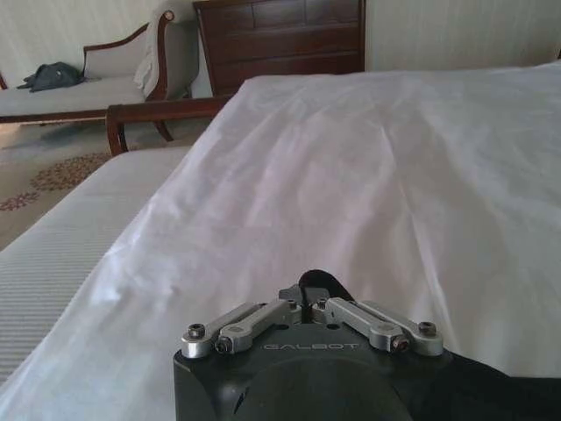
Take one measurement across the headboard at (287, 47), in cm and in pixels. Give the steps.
Physical span ≈ 111.5 cm
Endpoints: (204, 47), (364, 47)
Span in pixels = 364 - 204 = 160 px
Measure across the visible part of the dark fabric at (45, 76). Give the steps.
Physical span ≈ 46.9 cm
Endpoints: (23, 80), (78, 72)
Span in pixels = √((78 - 23)² + (80 - 72)²) = 56 px
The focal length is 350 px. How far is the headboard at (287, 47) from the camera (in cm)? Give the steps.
Distance = focal length · physical span / span in pixels = 350 · 111.5 / 160 = 243.9 cm
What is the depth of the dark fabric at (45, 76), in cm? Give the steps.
Distance = focal length · physical span / span in pixels = 350 · 46.9 / 56 = 293.1 cm
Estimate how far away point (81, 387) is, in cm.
28.2
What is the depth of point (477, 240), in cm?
38.0
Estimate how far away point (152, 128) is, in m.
2.807
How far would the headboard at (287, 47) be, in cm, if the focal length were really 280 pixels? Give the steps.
Distance = focal length · physical span / span in pixels = 280 · 111.5 / 160 = 195.1 cm
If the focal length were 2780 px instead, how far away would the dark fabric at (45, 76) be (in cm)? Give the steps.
Distance = focal length · physical span / span in pixels = 2780 · 46.9 / 56 = 2328.2 cm
